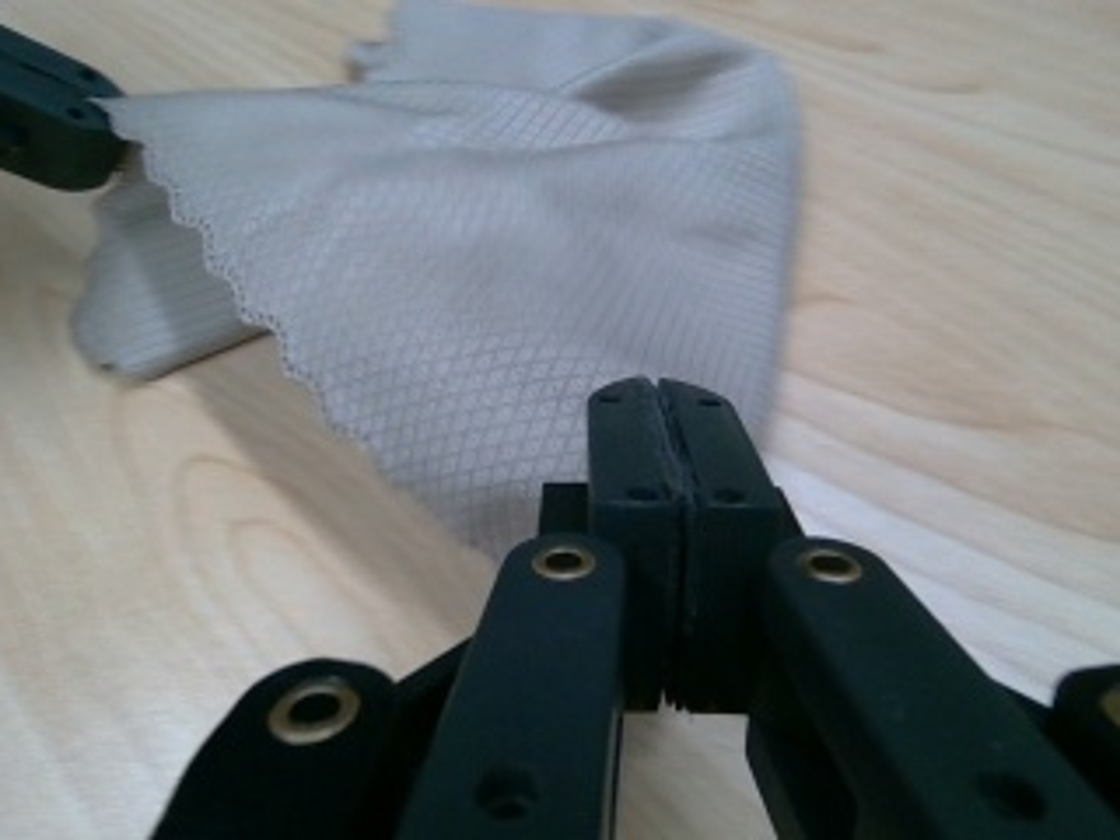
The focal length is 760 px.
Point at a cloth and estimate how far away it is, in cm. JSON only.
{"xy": [428, 257], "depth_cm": 13.0}
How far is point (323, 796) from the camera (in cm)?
5.1
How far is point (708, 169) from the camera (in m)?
0.185
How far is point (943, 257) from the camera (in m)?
0.184
